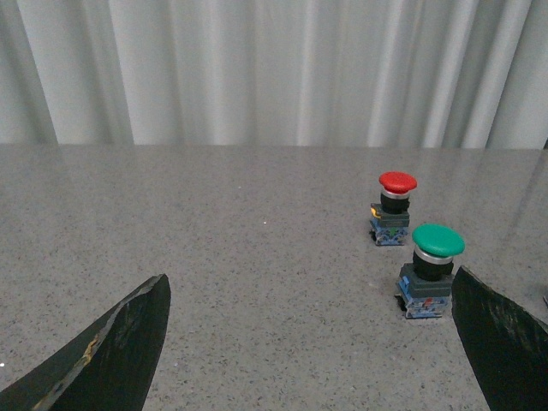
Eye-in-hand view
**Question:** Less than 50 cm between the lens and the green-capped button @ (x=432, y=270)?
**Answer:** yes

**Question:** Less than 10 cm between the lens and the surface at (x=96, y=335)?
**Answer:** yes

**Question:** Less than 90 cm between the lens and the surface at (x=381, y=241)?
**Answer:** yes

